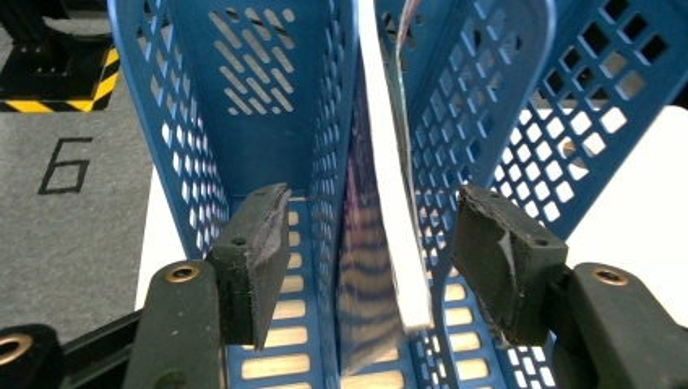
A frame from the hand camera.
**Question:** From this vantage point, how far off is the magazine located at (390, 201)?
**Answer:** 0.095 metres

**Question:** Does the camera see the spot at (62, 111) from a shorter distance than the spot at (411, 59)?
**Answer:** no

**Question:** How much distance separates the camera from the spot at (189, 117)?
**Answer:** 0.210 metres

**Question:** What is the Euclidean distance between the spot at (13, 167) and the magazine located at (390, 201)?
**Answer:** 1.387 metres

**Question:** I'm trying to tell which is farther from the camera, the spot at (299, 65) or the spot at (68, 143).
**Answer:** the spot at (68, 143)

**Question:** Estimate how far the spot at (62, 111) lies from the spot at (21, 195) in the physical scene.
**Answer:** 0.327 metres

